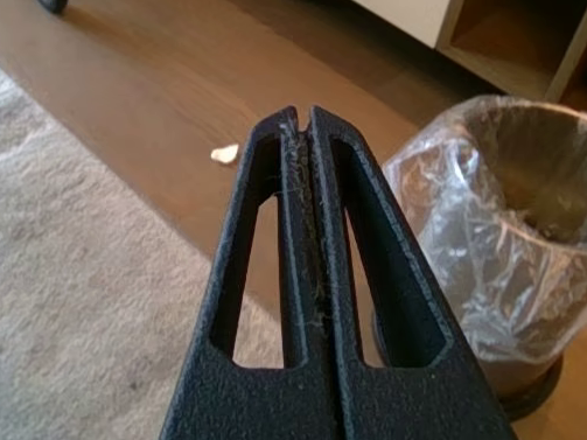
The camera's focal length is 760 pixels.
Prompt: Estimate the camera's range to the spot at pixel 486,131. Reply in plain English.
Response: Somewhere near 31.1 inches.

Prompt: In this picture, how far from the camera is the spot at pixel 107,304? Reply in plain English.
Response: 36.8 inches, roughly.

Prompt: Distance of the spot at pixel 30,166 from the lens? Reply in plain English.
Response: It's about 41.7 inches away.

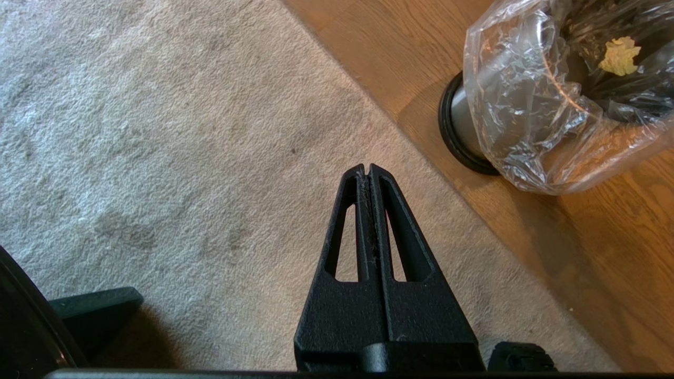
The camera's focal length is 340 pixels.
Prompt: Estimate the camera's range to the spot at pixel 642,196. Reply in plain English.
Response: Somewhere near 27.3 inches.

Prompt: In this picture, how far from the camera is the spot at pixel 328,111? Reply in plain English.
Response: 27.0 inches, roughly.

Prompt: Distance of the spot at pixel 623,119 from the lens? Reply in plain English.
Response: It's about 15.0 inches away.

